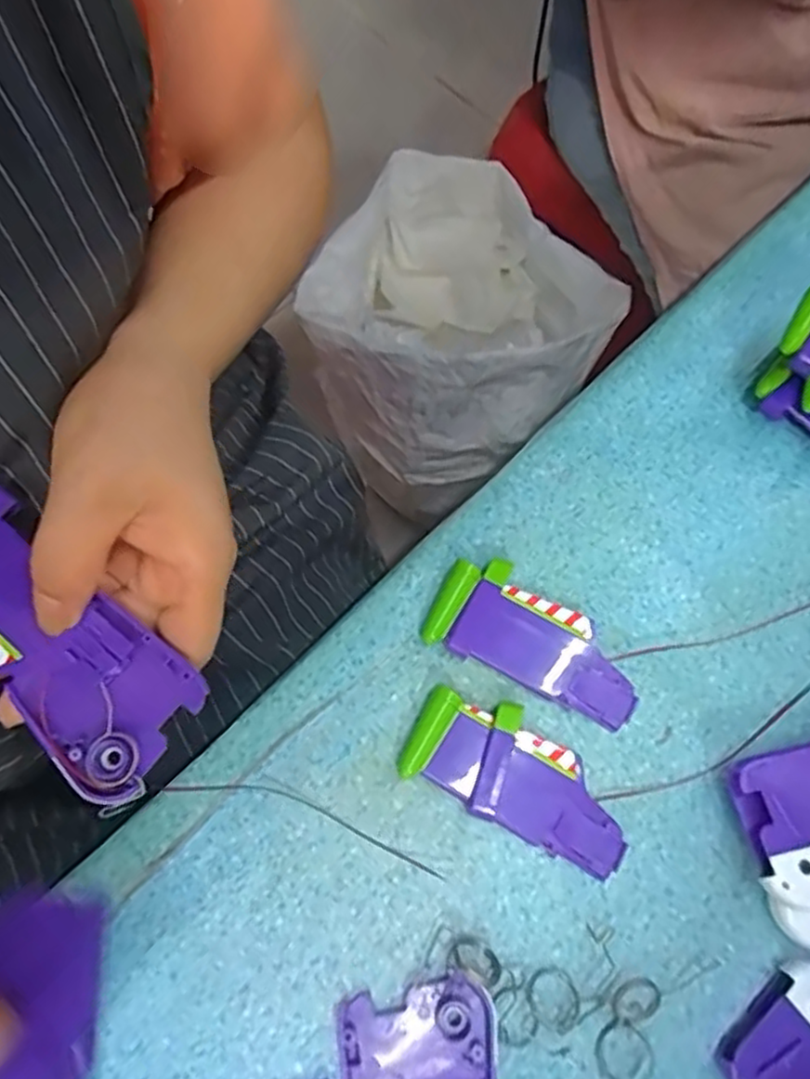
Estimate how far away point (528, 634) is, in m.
0.28
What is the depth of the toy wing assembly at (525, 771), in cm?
27.2
